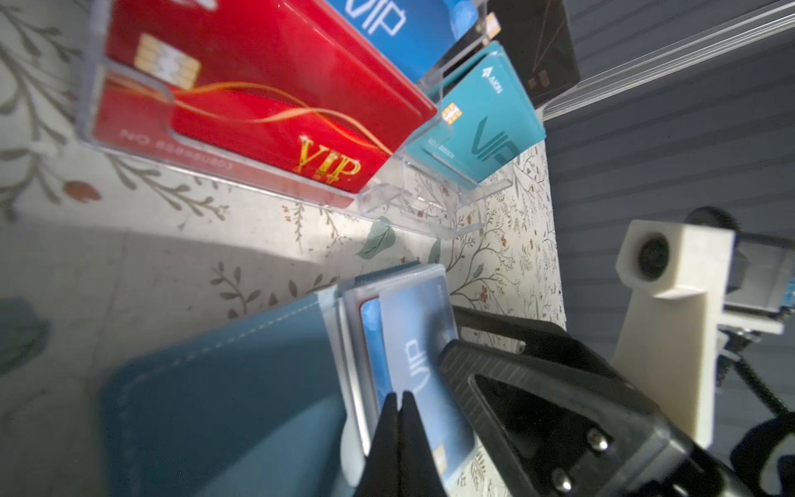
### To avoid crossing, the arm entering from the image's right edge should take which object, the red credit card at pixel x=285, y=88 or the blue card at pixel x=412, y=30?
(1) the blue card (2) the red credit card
1

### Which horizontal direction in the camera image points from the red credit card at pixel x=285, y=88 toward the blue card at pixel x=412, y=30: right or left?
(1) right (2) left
1

